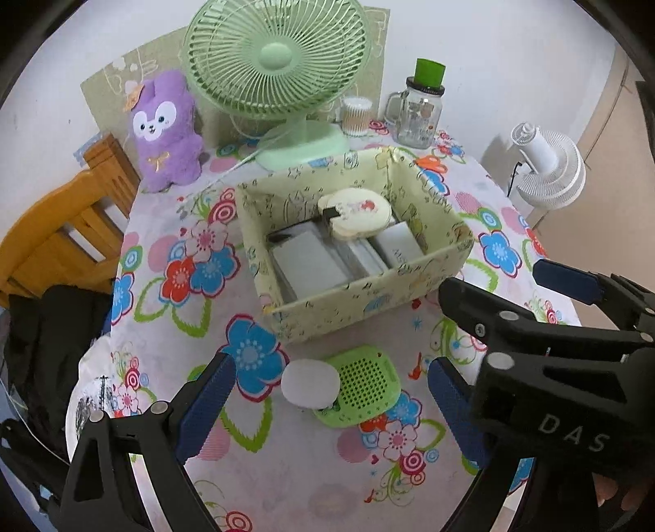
Prompt: Which is the more distant of the cream round case at (354, 213) and the patterned storage box at (369, 294)?
[a] the cream round case [b] the patterned storage box
Response: a

Prompt: Estimate depth: the green perforated gadget at (364, 384).
[a] 124 mm [b] 237 mm [c] 452 mm
Response: b

Prompt: The white round disc at (310, 382): how wide?
[a] 54 mm [b] 116 mm
Response: a

Prompt: How far are the patterned storage box at (369, 294) and the cream round case at (354, 213) from each other?
[a] 109 mm [b] 64 mm
Response: a

